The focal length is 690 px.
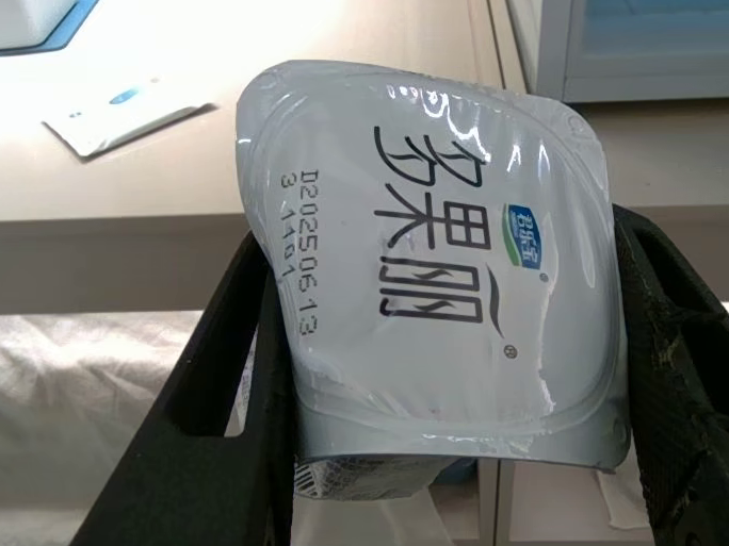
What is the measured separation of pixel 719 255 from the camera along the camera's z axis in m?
0.48

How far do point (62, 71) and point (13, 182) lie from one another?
0.645 feet

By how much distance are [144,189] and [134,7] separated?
1.303ft

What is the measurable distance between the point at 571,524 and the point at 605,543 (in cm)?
4.3

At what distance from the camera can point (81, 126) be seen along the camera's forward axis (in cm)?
58.9

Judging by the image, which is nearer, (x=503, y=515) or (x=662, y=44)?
(x=662, y=44)

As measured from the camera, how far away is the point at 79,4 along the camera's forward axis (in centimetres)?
82.6

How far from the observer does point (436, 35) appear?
68.2cm

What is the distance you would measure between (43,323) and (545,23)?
683mm

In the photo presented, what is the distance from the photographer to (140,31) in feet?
2.49

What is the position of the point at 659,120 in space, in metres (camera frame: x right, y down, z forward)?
(0.229, -0.118, 0.524)

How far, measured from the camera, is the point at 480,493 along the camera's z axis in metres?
0.75

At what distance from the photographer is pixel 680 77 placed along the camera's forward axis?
514 millimetres

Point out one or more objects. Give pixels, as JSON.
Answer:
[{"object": "cup", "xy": [436, 271]}]

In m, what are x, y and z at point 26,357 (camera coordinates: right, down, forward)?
(-0.405, 0.101, 0.849)

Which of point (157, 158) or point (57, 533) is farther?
point (57, 533)

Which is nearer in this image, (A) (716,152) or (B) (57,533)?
(A) (716,152)

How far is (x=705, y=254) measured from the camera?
47.9 cm
